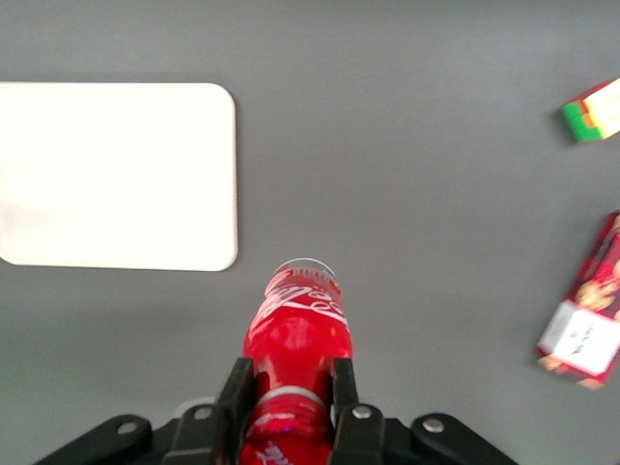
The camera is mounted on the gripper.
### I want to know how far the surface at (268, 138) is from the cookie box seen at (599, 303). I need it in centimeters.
around 51.0 centimetres

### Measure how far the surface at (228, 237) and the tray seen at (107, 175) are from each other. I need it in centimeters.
around 20.1 centimetres

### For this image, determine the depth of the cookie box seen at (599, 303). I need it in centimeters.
around 55.1 centimetres

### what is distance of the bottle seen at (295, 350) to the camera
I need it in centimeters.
around 16.2 centimetres

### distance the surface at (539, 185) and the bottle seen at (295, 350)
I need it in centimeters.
around 53.6 centimetres

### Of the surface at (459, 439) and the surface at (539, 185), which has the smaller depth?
the surface at (459, 439)

